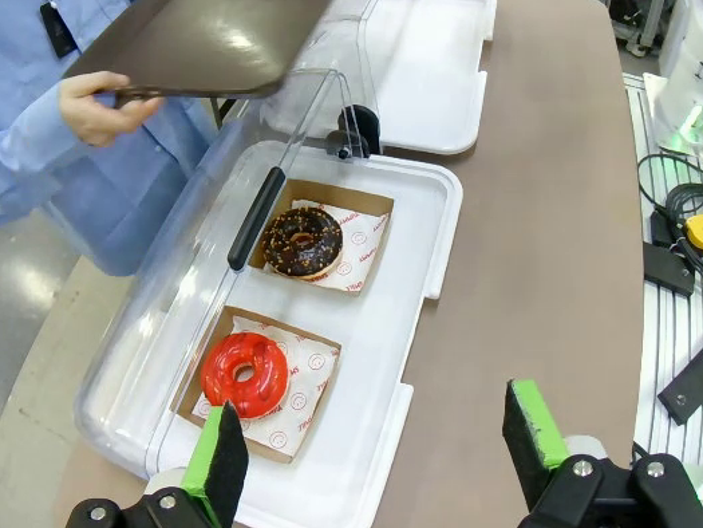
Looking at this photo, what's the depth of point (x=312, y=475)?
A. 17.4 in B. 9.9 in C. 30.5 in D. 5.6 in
A

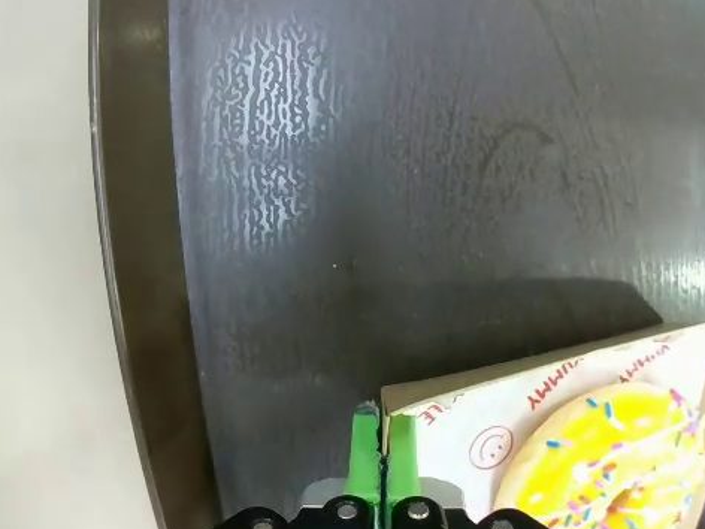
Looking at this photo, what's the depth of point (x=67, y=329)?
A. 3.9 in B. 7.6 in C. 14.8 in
C

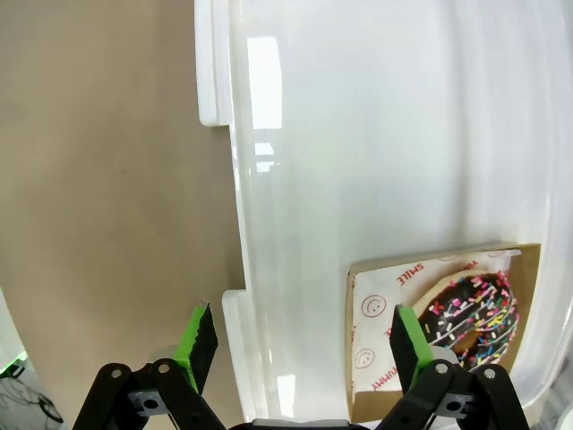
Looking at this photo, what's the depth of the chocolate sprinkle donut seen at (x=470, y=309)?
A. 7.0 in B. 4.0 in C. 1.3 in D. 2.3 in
A

